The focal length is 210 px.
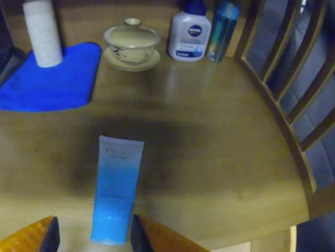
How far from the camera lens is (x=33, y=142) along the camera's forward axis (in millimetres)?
209

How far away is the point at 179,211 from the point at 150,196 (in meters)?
0.033

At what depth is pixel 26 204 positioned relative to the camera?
0.525 feet

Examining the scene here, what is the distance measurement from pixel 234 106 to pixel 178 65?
0.124 meters

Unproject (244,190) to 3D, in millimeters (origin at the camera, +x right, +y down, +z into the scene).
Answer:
(92, 79, 222)

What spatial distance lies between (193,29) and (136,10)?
9.4 cm

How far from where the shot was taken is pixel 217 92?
32.6cm

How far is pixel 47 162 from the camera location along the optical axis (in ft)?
0.644

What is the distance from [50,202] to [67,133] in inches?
3.77

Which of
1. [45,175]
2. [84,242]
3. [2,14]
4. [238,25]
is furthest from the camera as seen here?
[238,25]

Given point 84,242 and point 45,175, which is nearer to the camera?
point 84,242

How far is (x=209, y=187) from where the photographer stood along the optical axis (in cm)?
21.7

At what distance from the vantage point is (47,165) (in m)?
0.195

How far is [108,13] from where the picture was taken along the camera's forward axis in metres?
0.286

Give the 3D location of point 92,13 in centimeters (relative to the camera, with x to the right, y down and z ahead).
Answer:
(-10.2, -20.6, 27.9)

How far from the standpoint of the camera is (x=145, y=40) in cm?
27.5

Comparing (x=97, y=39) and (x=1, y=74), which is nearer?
(x=1, y=74)

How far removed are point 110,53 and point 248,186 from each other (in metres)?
0.286

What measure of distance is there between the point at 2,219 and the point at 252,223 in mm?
261

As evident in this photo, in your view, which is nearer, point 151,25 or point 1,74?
point 1,74

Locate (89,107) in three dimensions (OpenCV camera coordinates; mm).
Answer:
(-98, -28, 259)

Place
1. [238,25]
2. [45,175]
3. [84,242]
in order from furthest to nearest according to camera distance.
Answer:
[238,25]
[45,175]
[84,242]

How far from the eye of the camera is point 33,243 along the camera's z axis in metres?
0.083
